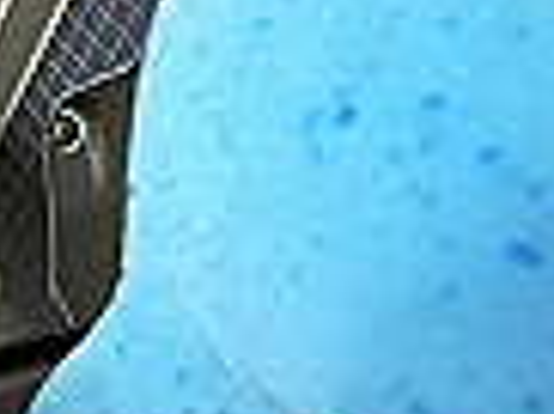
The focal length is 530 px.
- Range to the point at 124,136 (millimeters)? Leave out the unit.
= 630
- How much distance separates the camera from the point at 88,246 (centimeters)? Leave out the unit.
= 65.4
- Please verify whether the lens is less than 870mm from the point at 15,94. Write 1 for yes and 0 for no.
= 0
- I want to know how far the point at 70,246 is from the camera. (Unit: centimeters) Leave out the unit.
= 67.0
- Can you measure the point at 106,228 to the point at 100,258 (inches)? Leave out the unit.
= 1.5
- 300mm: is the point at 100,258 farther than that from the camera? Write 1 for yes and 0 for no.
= 1
